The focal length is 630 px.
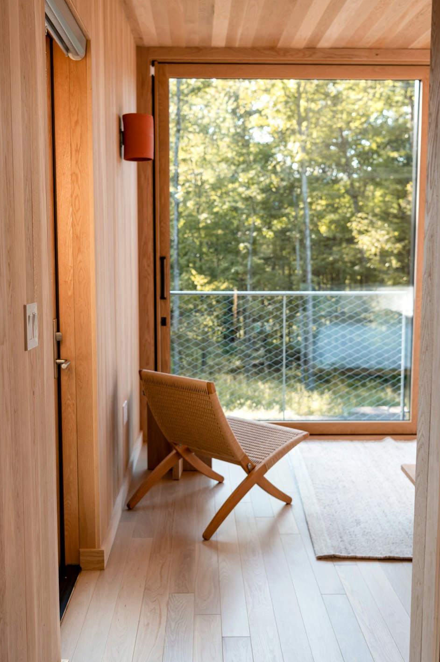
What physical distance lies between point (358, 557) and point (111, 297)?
5.20ft

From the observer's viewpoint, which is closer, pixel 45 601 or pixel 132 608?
pixel 45 601

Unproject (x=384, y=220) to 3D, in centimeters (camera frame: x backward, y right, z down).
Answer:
(-428, 112, -75)

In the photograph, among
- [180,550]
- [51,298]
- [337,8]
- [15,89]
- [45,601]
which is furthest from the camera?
[337,8]

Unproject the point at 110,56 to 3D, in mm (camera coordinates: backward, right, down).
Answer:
(-2845, -498, -1241)

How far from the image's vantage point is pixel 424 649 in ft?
4.97

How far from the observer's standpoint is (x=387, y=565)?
266 cm

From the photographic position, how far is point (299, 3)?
10.6 ft

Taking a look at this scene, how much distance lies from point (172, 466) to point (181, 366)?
3.36 feet

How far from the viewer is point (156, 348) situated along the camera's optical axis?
4236 millimetres

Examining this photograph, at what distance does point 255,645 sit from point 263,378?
2416 millimetres

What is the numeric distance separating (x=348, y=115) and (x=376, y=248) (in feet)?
2.94

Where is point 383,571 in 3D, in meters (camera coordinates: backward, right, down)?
(-2.61, 0.67, 0.99)

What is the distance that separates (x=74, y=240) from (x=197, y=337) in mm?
2011

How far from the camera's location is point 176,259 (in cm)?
425

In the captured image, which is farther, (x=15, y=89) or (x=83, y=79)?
(x=83, y=79)

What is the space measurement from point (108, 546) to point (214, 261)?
7.05 feet

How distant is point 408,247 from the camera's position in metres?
4.32

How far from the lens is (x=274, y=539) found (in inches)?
113

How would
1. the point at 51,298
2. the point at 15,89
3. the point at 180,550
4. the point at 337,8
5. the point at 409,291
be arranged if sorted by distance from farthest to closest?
the point at 409,291 → the point at 337,8 → the point at 180,550 → the point at 51,298 → the point at 15,89

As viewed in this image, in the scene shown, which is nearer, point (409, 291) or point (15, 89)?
point (15, 89)

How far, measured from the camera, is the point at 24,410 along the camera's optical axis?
1457 millimetres

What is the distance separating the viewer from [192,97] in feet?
13.5
